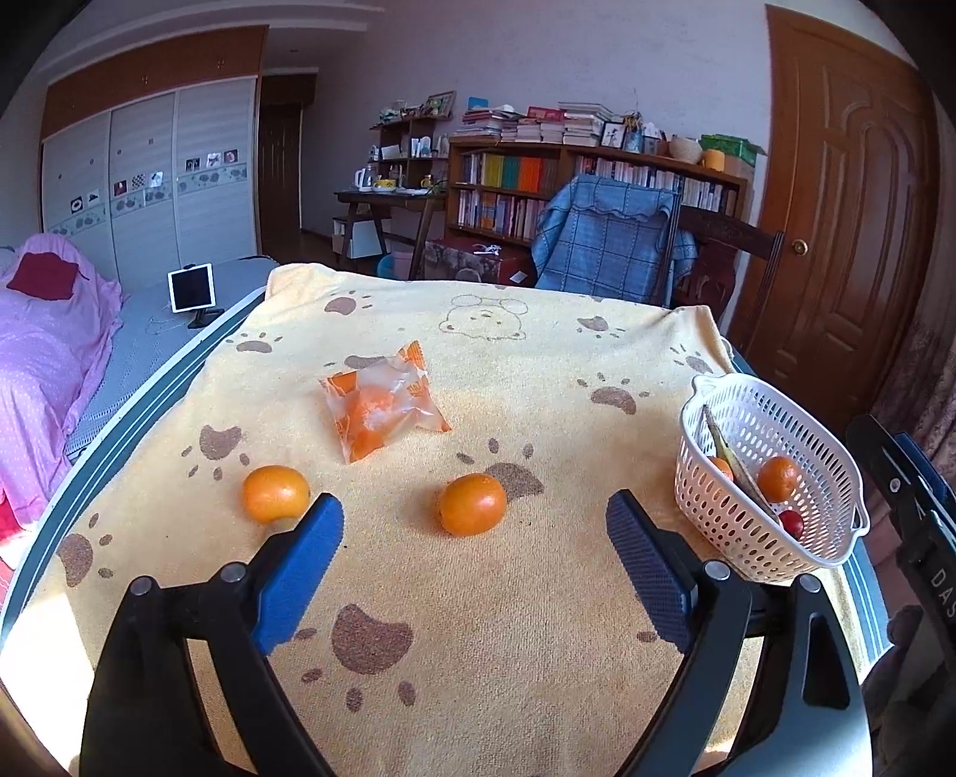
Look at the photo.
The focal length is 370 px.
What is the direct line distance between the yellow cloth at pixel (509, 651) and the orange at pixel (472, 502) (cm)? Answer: 8.8 cm
